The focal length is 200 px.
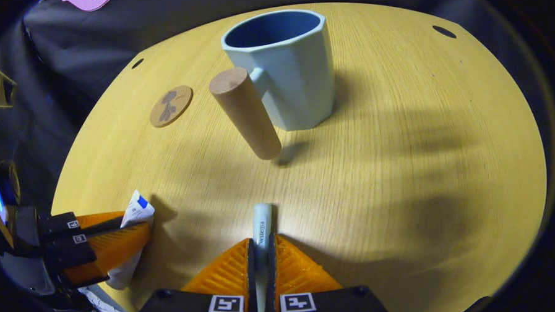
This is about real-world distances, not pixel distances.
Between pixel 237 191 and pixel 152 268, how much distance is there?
142 mm

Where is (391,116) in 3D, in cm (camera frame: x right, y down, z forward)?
(10.9, -4.3, 16.4)

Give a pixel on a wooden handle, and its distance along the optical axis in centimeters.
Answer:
(245, 112), 10.1 centimeters

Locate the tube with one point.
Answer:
(137, 210)

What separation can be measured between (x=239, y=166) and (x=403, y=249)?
6.42 inches

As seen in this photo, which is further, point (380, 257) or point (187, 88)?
point (187, 88)

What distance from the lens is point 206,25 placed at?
44.6 centimetres

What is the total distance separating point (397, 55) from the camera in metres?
0.20

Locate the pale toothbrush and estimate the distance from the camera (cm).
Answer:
[262, 227], 13.7 cm

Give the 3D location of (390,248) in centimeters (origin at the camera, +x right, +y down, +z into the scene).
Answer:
(8.5, 7.5, 11.4)

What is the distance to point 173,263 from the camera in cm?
14.8

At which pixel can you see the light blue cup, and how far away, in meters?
(285, 65), 0.110 meters

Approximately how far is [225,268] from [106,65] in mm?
933

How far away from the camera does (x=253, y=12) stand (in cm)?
39.6

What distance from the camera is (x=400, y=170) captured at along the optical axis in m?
0.14

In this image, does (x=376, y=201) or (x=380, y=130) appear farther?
(x=380, y=130)

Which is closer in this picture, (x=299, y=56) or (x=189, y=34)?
(x=299, y=56)

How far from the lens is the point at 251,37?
143mm

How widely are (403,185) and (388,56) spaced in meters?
0.19

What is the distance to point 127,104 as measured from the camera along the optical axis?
0.33 meters

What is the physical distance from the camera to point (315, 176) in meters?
0.16

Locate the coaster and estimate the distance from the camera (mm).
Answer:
[171, 106], 256 mm
